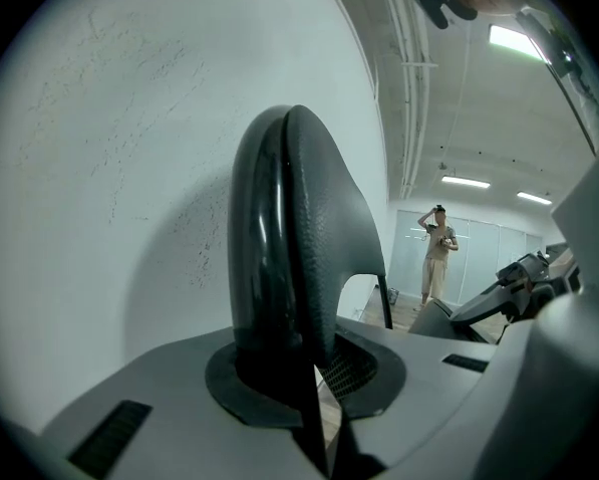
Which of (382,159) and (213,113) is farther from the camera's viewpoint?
(382,159)

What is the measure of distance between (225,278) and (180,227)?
6.8 cm

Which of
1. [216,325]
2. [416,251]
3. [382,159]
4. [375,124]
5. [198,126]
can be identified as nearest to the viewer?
[198,126]

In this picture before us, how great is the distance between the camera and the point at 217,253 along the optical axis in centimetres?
13.5

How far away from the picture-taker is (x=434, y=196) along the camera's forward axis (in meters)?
3.03

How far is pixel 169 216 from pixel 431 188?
4.78m

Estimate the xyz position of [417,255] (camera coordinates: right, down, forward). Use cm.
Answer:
(283.5, 36.3, 308.8)

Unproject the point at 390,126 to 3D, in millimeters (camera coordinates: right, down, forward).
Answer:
(1321, -1658, 1708)

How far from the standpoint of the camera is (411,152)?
6.349 ft

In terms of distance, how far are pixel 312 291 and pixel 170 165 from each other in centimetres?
13.4

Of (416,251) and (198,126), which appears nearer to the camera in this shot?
(198,126)

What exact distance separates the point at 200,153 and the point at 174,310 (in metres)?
0.14

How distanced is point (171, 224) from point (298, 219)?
0.340 ft

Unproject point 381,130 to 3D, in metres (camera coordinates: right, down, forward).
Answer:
(0.907, -1.219, 1.347)

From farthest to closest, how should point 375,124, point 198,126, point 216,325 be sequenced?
point 375,124 > point 216,325 > point 198,126

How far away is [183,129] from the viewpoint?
0.09 metres

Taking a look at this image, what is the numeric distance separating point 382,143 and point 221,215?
204.2 centimetres

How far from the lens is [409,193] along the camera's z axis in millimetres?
3188

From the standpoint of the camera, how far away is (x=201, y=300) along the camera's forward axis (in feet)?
0.41

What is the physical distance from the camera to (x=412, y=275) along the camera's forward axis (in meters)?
3.07

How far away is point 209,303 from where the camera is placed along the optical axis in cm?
13.1

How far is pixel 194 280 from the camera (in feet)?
0.38

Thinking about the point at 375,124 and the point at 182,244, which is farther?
the point at 375,124
